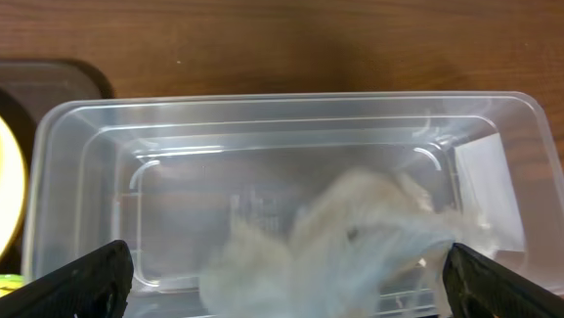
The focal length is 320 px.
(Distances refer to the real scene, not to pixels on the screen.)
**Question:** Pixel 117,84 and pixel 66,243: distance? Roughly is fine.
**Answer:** 159 millimeters

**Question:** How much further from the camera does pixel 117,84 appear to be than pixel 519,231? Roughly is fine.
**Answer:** 54 millimeters

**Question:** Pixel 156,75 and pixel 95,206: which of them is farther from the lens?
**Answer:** Pixel 156,75

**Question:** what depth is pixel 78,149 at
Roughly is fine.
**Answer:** 192 millimeters

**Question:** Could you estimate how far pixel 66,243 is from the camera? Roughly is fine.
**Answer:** 179 millimeters

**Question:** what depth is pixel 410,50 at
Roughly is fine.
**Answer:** 335 millimeters

